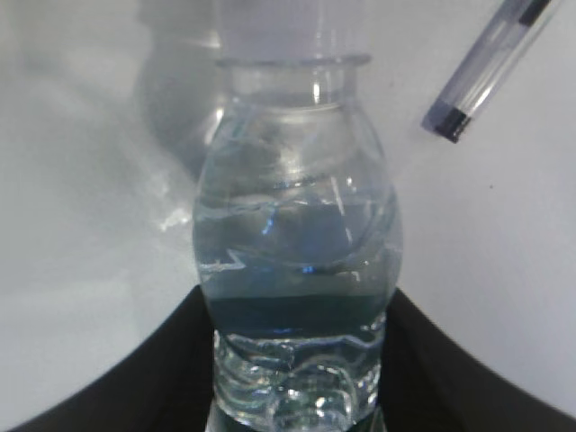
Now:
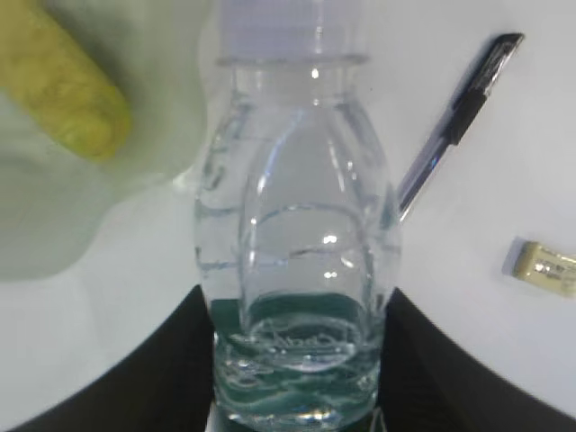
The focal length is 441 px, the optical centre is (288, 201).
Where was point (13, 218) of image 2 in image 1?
out of view
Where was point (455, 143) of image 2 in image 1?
out of view
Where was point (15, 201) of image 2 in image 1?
out of view
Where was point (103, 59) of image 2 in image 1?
out of view
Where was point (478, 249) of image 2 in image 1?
out of view
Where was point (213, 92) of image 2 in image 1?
out of view
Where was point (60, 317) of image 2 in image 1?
out of view
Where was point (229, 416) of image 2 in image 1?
moved
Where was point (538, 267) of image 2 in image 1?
out of view
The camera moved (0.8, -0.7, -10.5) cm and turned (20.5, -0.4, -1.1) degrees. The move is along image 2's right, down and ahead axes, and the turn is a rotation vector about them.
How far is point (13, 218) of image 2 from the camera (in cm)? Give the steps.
In image 1: out of view, so can't triangulate
Estimated depth ≈ 22.2 cm
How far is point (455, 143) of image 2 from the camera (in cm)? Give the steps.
In image 1: out of view, so can't triangulate
Estimated depth ≈ 23.9 cm
